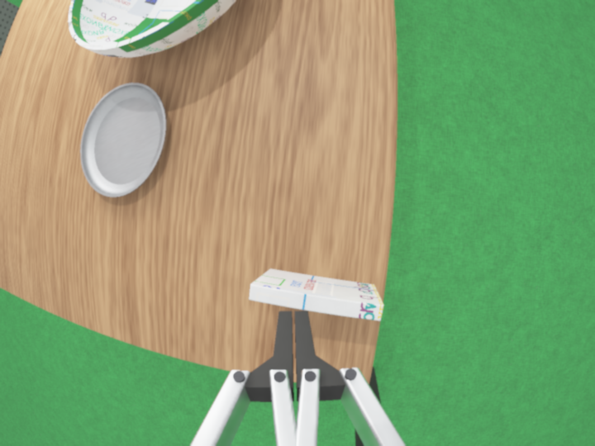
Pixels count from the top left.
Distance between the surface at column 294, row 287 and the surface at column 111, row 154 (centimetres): 25.9 centimeters
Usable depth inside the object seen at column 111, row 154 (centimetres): 1.2 centimeters
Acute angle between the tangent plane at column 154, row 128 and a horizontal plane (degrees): 0 deg
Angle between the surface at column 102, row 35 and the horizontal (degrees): 57 deg
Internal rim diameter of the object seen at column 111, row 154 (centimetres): 12.5 centimeters
